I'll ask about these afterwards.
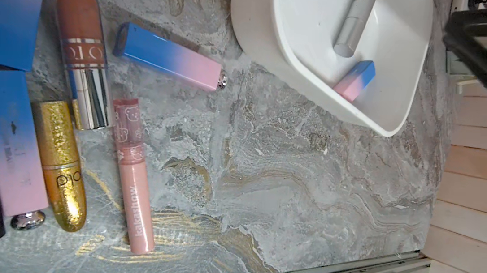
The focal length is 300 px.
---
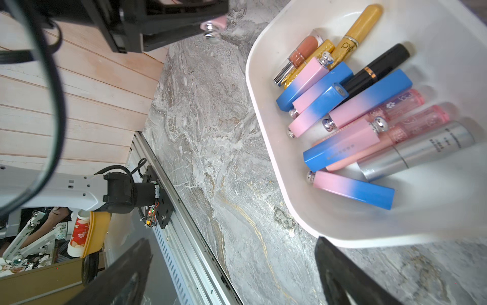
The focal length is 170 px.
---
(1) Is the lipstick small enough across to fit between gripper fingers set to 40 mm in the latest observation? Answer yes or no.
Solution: Yes.
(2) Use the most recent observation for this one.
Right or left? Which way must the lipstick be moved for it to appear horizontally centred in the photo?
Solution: left
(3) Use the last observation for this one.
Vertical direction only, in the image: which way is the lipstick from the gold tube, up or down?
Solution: down
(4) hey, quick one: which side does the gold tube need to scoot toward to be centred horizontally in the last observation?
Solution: left
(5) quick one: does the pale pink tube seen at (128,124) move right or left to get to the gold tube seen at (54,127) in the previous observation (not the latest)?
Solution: left
